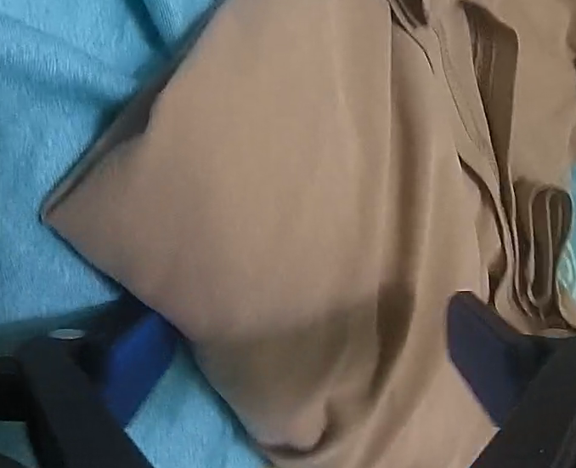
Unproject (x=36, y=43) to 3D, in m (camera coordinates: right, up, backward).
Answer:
(-0.054, 0.039, -0.124)

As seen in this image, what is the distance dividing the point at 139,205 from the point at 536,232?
0.223 m

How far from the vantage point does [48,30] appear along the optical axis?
131 mm

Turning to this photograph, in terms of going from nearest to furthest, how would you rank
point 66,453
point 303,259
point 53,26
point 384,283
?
point 66,453, point 53,26, point 303,259, point 384,283

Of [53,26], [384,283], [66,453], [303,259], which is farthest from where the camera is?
[384,283]

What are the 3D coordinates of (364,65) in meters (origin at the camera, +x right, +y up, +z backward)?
(0.023, 0.051, -0.186)

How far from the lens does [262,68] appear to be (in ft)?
0.500

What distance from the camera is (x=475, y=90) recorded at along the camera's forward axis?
0.239m

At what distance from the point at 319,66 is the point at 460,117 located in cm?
8.9

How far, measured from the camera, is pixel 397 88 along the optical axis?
0.201 meters

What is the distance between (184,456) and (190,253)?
0.064m

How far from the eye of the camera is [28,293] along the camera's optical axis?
5.23 inches

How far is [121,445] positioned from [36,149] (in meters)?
0.079

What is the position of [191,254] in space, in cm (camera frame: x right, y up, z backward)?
(-2.1, -0.5, -14.0)

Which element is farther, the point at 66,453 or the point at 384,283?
the point at 384,283

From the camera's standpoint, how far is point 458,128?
9.15 inches

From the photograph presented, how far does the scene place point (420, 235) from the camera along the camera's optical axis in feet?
0.611

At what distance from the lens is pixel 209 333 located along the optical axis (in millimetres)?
149

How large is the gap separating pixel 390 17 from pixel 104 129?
0.106 metres

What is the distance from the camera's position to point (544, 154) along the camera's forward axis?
1.056ft

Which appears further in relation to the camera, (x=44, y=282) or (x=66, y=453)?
(x=44, y=282)
